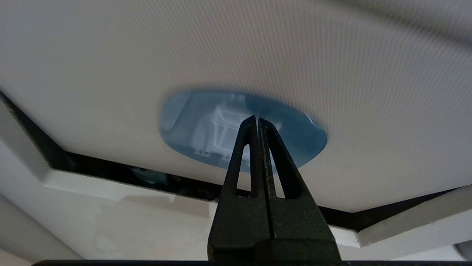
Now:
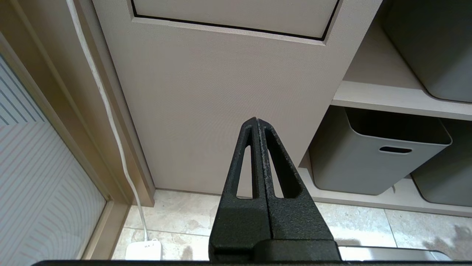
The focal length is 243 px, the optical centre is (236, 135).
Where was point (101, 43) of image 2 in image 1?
out of view
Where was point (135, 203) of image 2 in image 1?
out of view
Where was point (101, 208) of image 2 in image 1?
out of view
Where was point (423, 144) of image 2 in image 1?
out of view
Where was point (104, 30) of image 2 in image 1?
out of view
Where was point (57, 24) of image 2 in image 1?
out of view
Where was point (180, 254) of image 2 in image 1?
out of view
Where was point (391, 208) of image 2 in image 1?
out of view
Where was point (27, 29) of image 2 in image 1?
out of view
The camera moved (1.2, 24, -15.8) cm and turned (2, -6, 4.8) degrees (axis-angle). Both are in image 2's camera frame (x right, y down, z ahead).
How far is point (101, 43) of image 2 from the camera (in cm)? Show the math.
Match in image 1: out of view, so can't triangulate
Estimated depth ≈ 38.6 cm
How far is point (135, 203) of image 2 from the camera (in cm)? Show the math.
Match in image 1: out of view, so can't triangulate
Estimated depth ≈ 76.6 cm
